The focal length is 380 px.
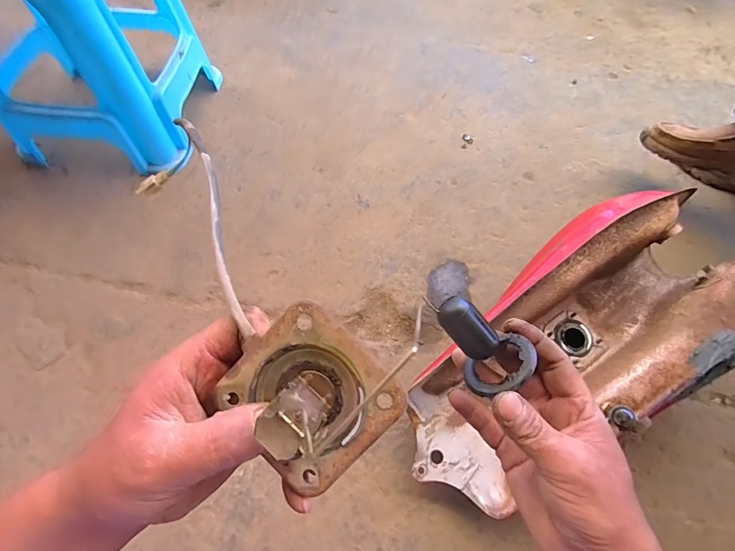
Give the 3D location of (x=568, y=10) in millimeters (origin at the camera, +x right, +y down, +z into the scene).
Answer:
(676, -891, 1293)

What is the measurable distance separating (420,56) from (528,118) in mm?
372

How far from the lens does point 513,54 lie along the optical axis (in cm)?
115.7

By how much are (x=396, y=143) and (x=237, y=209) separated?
0.41 meters

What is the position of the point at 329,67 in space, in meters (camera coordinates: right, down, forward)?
(-0.106, -0.590, 1.088)

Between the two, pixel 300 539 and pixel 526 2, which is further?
pixel 526 2

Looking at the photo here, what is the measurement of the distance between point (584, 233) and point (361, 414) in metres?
0.51

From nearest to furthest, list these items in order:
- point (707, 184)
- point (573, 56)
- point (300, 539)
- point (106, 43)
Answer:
point (300, 539) → point (106, 43) → point (707, 184) → point (573, 56)

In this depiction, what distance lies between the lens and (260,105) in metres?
1.00

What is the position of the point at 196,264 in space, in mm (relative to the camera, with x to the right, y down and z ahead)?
(-348, -22, 781)

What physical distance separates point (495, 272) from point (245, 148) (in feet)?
2.13

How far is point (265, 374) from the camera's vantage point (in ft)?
0.65

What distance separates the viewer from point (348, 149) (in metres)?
0.94

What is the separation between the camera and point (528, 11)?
1294mm

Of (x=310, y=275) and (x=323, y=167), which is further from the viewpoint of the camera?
(x=323, y=167)

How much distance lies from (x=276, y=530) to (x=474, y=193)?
2.448 feet

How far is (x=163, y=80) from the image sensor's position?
825mm

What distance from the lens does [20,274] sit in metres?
0.77

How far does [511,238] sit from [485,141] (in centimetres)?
28.7

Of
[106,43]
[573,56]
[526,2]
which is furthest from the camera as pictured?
[526,2]

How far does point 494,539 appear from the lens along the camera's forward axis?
576 millimetres

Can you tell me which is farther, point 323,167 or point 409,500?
point 323,167

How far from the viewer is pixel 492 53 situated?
1.15m
